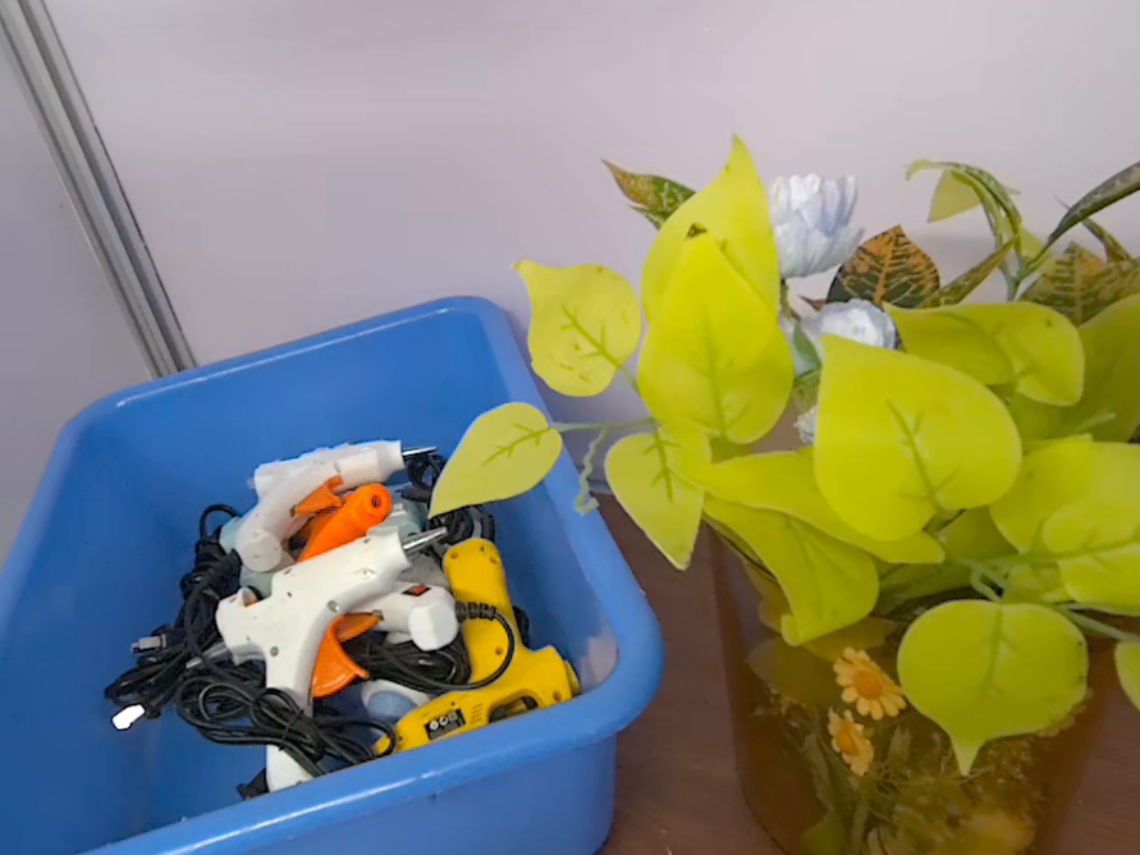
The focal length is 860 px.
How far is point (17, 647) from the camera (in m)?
0.438
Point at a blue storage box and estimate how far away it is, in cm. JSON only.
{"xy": [59, 822], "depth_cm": 41.8}
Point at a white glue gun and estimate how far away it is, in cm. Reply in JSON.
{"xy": [358, 465], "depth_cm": 58.3}
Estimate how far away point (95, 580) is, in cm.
53.7
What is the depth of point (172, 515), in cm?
64.7
